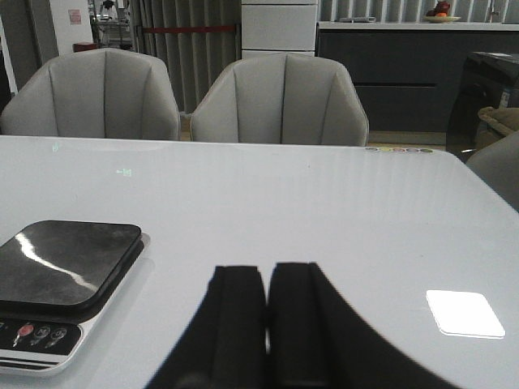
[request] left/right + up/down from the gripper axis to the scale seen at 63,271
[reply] left by 18.9 cm, down by 14.0 cm
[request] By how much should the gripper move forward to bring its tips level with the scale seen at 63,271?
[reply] 23.1 cm
